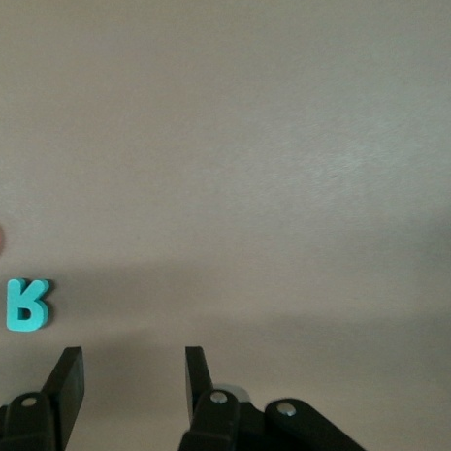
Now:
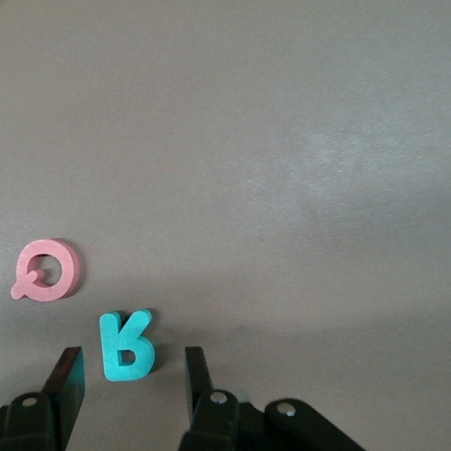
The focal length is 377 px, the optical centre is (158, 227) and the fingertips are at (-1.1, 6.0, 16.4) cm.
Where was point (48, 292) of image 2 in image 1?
out of view
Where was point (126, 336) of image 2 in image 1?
[26, 297]
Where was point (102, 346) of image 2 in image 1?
[7, 304]
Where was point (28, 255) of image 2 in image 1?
out of view
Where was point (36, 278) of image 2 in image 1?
out of view
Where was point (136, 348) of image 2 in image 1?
[32, 308]
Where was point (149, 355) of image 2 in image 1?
[42, 314]
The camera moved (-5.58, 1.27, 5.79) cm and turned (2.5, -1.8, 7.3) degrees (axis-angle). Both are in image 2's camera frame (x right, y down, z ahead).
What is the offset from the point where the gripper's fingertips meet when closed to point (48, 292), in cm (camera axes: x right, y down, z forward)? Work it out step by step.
In image 1: out of view, so can't triangulate
Estimated depth ≈ 19.3 cm
Right of the camera = (x - centre x) * depth / focal length = (48 - 158) * 19.3 / 377 = -5.6 cm
Down from the camera = (y - centre y) * depth / focal length = (292 - 227) * 19.3 / 377 = 3.3 cm
From the fingertips = (right, down, depth) - fingertips = (-5.6, 3.3, 19.3) - (-1.1, 6.0, 16.4) = (-4.5, -2.7, 2.9) cm
Between the fingers? no
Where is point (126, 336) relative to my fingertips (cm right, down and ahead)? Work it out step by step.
In image 1: (26, 297)
Lens distortion: small
Corrected for the turn = (26, 297) rotated by (-2.5, 1.8, -7.3) degrees = (49, 329)
Parallax in x = 49 - 126 = -77 px
Pixels from centre = 49 - 158 = -109 px
Depth = (focal length * move right - pixels from centre * move ahead) / parallax = (377 * (-5.58) - (-109) * 5.79) / (-77) = (-2103.66 - (-631.11)) / (-77) = -1472.55 / (-77) = 19.1 cm
Right of the camera = (x - centre x) * depth / focal length = (126 - 158) * 19.1 / 377 = -1.6 cm
Down from the camera = (y - centre y) * depth / focal length = (336 - 227) * 19.1 / 377 = 5.5 cm
From the fingertips = (right, down, depth) - fingertips = (-1.6, 5.5, 19.1) - (-1.1, 6.0, 16.4) = (-0.5, -0.5, 2.7) cm
Between the fingers? no
